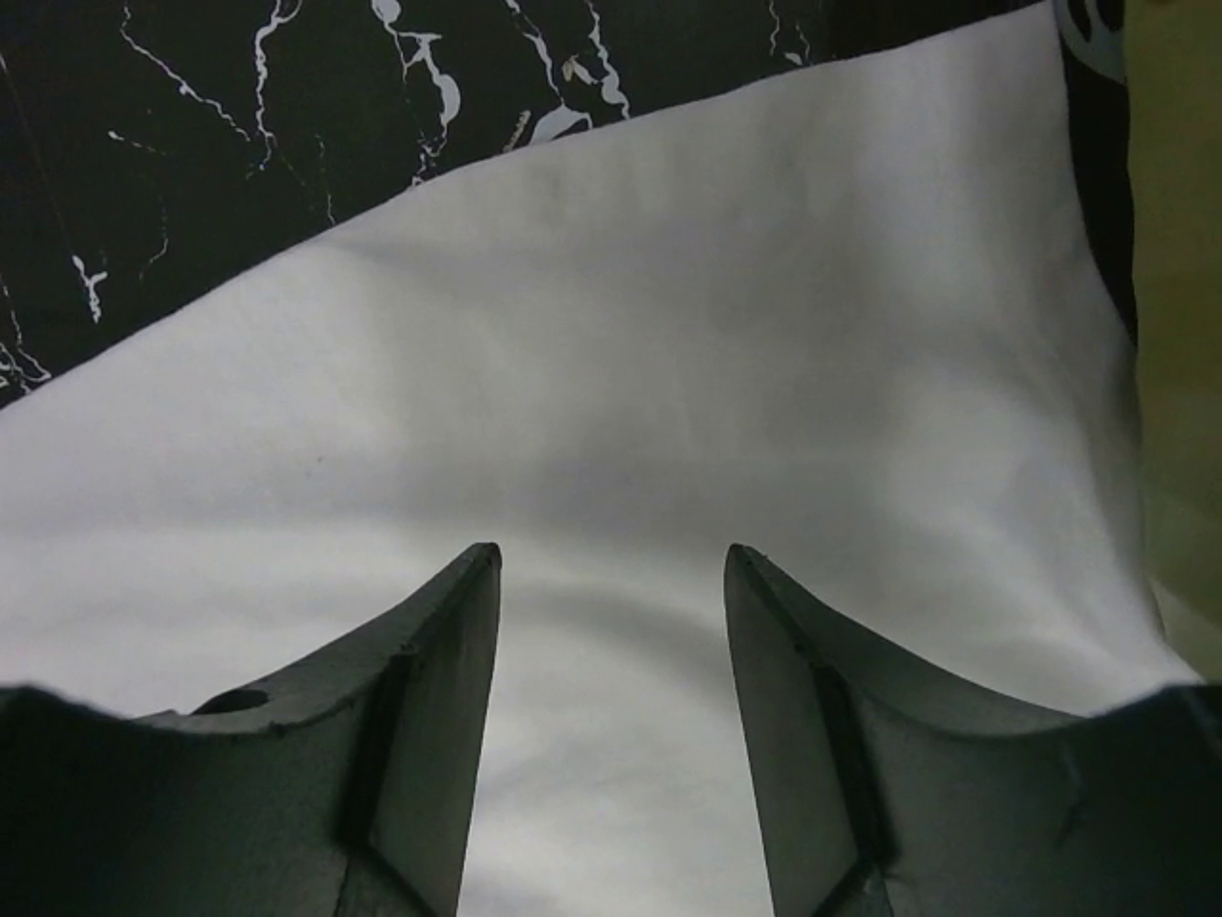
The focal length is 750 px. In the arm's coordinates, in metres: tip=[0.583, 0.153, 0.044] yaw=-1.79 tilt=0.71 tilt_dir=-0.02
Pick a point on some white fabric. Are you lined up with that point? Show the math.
White fabric: at (791, 316)
Where the gripper would land if it went straight down: (630, 529)
Offset right in the picture: about 0.035 m
Offset up in the picture: about 0.049 m
Picture right, in the arm's axes = (cos(yaw), sin(yaw)) = (cos(-1.79), sin(-1.79)) = (-0.217, -0.976)
Picture up, in the arm's axes = (-sin(yaw), cos(yaw)) = (0.976, -0.217)
Move = offset right * picture right + offset up * picture up = 0.035 * (-0.217, -0.976) + 0.049 * (0.976, -0.217) = (0.040, -0.045) m
New position = tip + move = (0.583, 0.153) + (0.040, -0.045) = (0.623, 0.108) m
Length of the move = sqrt(0.040^2 + (-0.045)^2) = 0.060 m
Lined up (within 0.02 m)? 0.060 >= 0.02, so no
